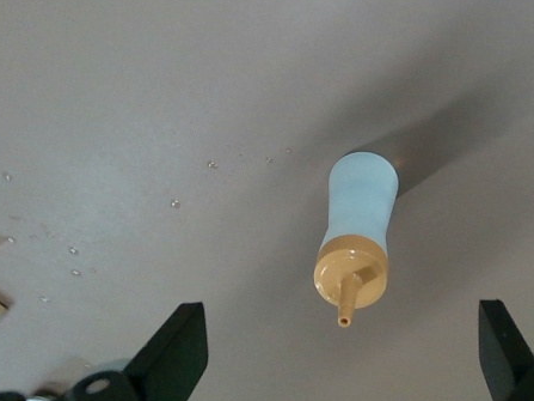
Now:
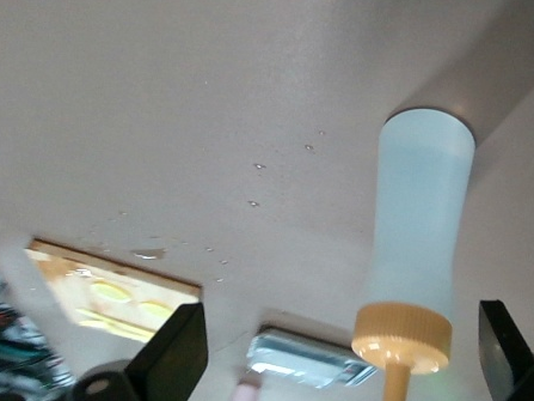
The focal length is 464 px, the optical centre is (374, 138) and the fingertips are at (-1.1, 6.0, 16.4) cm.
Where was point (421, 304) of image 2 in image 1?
[373, 240]
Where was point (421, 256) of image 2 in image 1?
[371, 221]
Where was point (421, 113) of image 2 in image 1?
[371, 155]
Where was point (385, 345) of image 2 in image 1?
[352, 257]
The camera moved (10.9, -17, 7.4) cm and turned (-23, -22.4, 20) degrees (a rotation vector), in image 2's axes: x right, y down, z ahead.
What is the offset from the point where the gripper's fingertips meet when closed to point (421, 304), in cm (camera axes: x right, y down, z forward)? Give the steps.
Same point in image 1: (373, 240)
Lens distortion: small
Corrected for the turn = (373, 240) rotated by (23, 22.4, -20) degrees = (567, 12)
Disparity in y = 12 - 304 = -292 px
Pixels from centre = 12 - 138 = -126 px
Depth = (focal length * move down - pixels from centre * move ahead) / disparity = (464 * (-17) - (-126) * 7.4) / (-292) = (-7888 - (-932.4)) / (-292) = -6955.6 / (-292) = 23.8 cm
Right of the camera = (x - centre x) * depth / focal length = (421 - 374) * 23.8 / 464 = 2.4 cm
Down from the camera = (y - centre y) * depth / focal length = (304 - 138) * 23.8 / 464 = 8.5 cm
Offset = (right, down, depth) - fingertips = (2.4, 8.5, 23.8) - (-1.1, 6.0, 16.4) = (3.5, 2.5, 7.4) cm
Would closing now pinch that exact spot? no
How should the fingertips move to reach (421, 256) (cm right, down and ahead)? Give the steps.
Same point in image 1: (371, 221)
Lens distortion: small
Corrected for the turn = (371, 221) rotated by (23, 22.4, -20) degrees = (559, -7)
Disparity in y = -7 - 256 = -263 px
Pixels from centre = -7 - 138 = -145 px
Depth = (focal length * move down - pixels from centre * move ahead) / disparity = (464 * (-17) - (-145) * 7.4) / (-263) = (-7888 - (-1073)) / (-263) = -6815 / (-263) = 25.9 cm
Right of the camera = (x - centre x) * depth / focal length = (421 - 374) * 25.9 / 464 = 2.6 cm
Down from the camera = (y - centre y) * depth / focal length = (256 - 138) * 25.9 / 464 = 6.6 cm
Offset = (right, down, depth) - fingertips = (2.6, 6.6, 25.9) - (-1.1, 6.0, 16.4) = (3.7, 0.6, 9.5) cm
Would closing now pinch that exact spot? no
